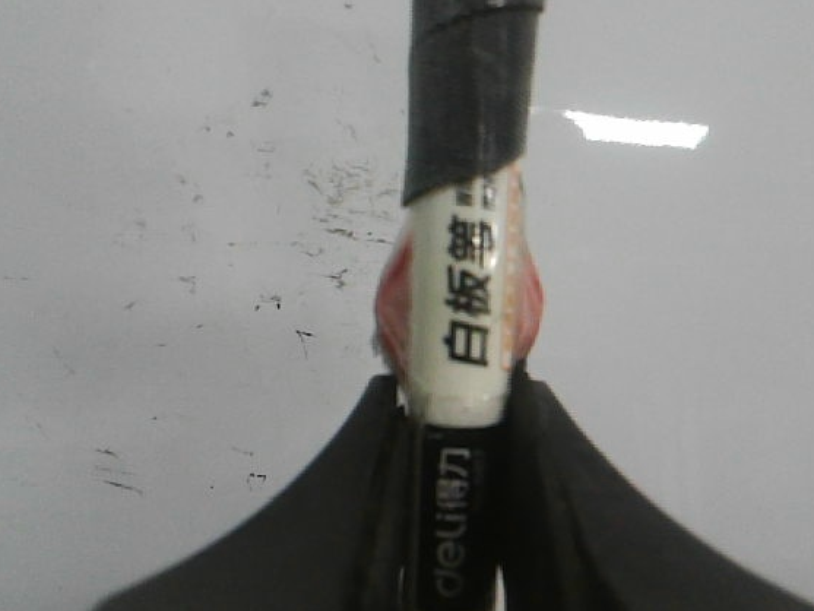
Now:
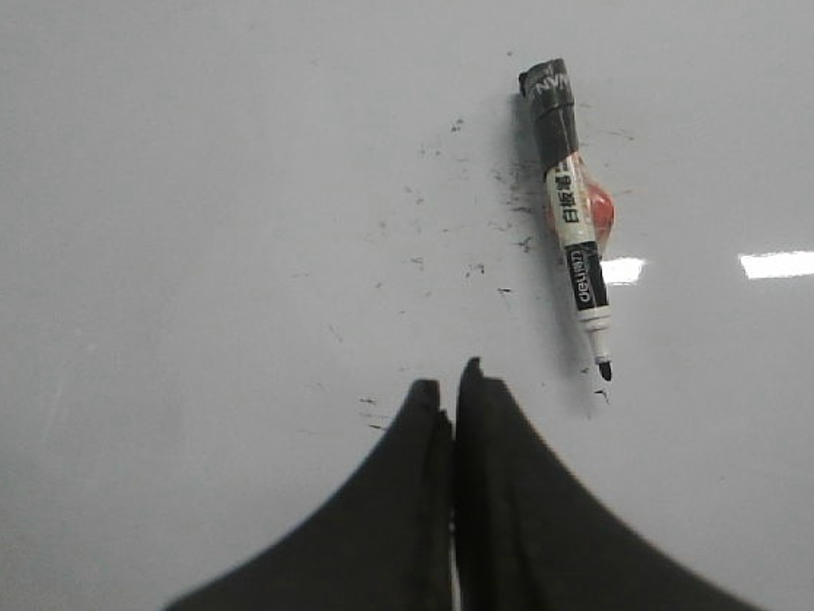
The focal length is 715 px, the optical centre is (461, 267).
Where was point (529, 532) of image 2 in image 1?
on the gripper
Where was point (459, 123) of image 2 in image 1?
[265, 96]
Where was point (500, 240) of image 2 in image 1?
[306, 268]
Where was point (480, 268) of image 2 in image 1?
[275, 300]
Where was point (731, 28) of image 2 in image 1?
[649, 30]
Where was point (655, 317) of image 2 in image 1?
hidden
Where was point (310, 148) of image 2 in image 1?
[36, 94]
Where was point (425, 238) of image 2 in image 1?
[203, 252]
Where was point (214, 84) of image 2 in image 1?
out of view
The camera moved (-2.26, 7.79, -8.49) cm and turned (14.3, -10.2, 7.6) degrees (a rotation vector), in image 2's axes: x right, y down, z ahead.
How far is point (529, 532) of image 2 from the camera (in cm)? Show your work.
Match in image 1: it moves with the camera, so can't triangulate
Estimated depth ≈ 7.3 cm
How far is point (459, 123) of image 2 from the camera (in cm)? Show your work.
Match in image 1: (265, 96)
Lens distortion: small
Corrected for the turn = (265, 96) rotated by (-14.3, 10.2, -7.6) degrees = (392, 298)
Parallax in y = 298 - 123 = 175 px
Pixels from centre = 298 - 267 = 31 px
Depth = (focal length · move down - pixels from centre · move ahead) / parallax = (715 · 7.79 - 31 · (-8.49)) / 175 = (5569.85 - (-263.19)) / 175 = 5833.04 / 175 = 33.3 cm
